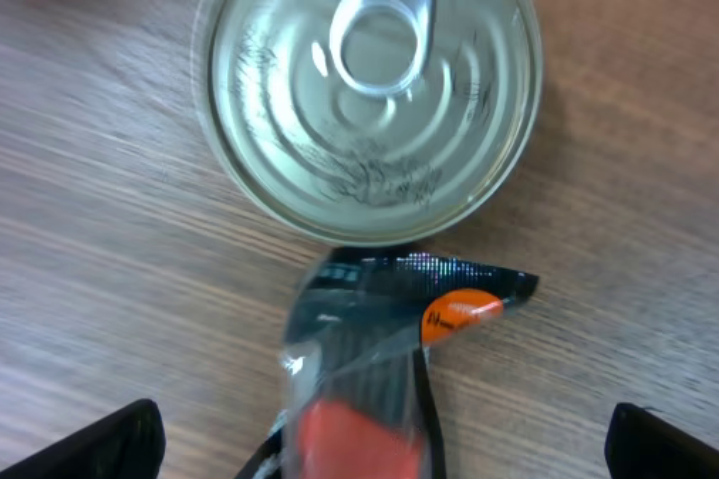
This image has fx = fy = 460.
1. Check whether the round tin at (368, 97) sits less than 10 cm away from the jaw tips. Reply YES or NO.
YES.
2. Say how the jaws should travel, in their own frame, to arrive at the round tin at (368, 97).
0.4 cm to the left, 6.0 cm up, 3.8 cm forward.
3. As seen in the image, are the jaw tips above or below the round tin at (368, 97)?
Below.
